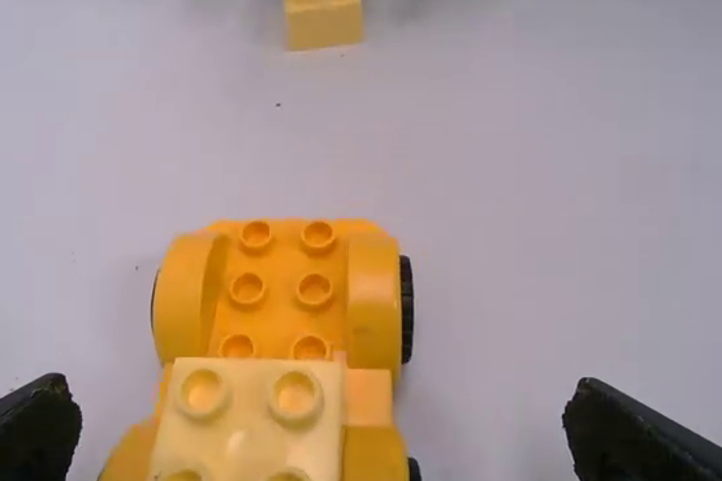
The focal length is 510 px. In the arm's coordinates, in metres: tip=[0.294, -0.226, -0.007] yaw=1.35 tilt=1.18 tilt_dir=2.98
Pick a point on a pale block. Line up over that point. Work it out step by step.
Pale block: pixel (258, 443)
Spot straight below the gripper: (319, 404)
Error right in the picture ≈ -0.009 m
Error up in the picture ≈ -0.009 m
Picture right, in the arm's axes = (cos(yaw), sin(yaw)) = (cos(1.35), sin(1.35)) = (0.219, 0.976)
Picture up, in the arm's axes = (-sin(yaw), cos(yaw)) = (-0.976, 0.219)
Move = error right × picture right + error up × picture up = -0.009 × (0.219, 0.976) + (-0.009) × (-0.976, 0.219) = (0.007, -0.011) m
New position = tip + move = (0.294, -0.226) + (0.007, -0.011) = (0.301, -0.237) m
Length of the move = √(0.007² + (-0.011)²) = 0.013 m
Already lined up (within 0.02 m)? 0.013 < 0.02, so yes
